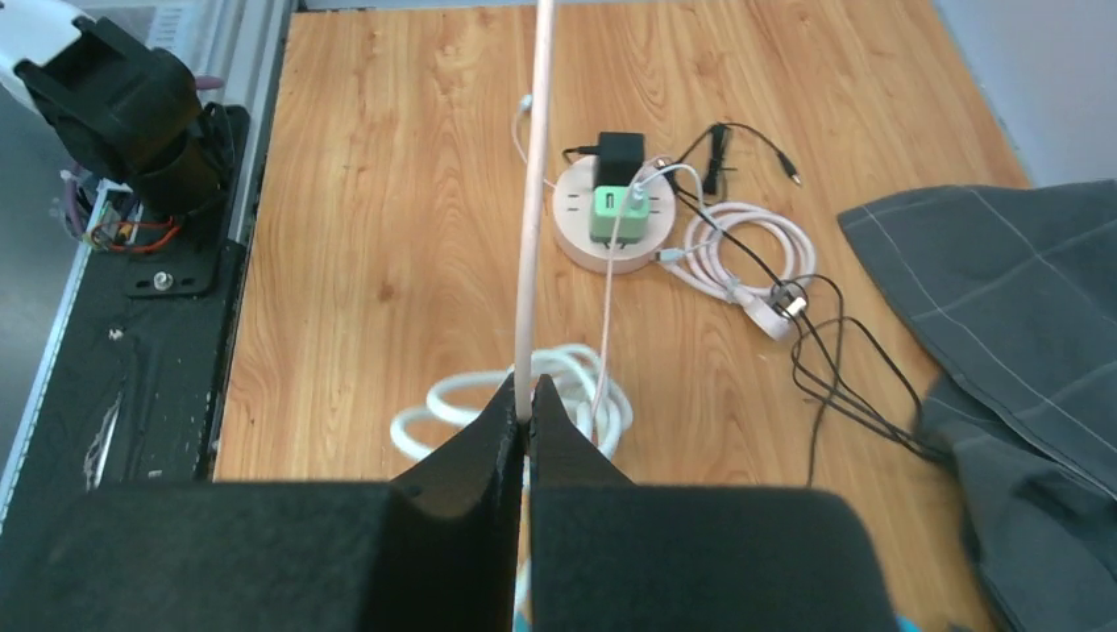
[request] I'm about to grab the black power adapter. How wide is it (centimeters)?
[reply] 3.5 centimeters
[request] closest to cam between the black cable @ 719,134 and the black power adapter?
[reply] the black power adapter
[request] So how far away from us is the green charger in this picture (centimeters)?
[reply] 42.7 centimeters
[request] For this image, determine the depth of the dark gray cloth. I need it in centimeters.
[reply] 44.8 centimeters
